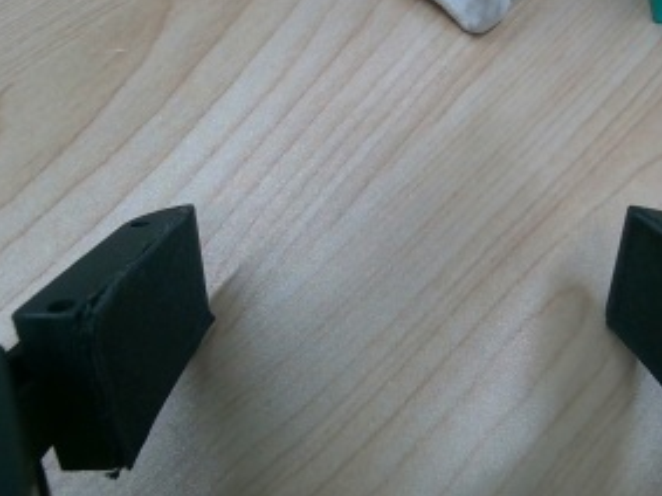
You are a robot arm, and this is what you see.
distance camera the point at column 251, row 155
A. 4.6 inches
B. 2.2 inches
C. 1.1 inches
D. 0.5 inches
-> A
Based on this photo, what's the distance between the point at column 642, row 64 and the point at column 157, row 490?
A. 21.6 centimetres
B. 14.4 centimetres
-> B
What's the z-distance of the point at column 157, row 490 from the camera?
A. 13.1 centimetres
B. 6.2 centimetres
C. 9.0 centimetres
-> C
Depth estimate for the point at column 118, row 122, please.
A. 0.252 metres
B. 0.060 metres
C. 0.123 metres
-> C
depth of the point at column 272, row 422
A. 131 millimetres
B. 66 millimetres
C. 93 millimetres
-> C
